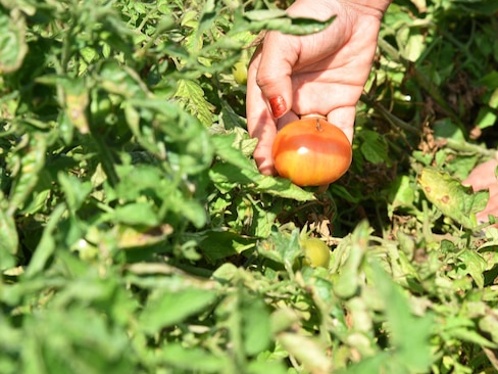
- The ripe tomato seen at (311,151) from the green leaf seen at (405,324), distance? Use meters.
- 0.31 meters
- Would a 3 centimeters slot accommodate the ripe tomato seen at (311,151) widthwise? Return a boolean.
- false
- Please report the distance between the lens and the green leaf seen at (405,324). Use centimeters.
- 68 centimeters
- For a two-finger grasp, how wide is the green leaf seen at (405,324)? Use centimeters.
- 3 centimeters
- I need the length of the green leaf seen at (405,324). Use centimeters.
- 7 centimeters
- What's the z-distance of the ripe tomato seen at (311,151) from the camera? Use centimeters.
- 97 centimeters
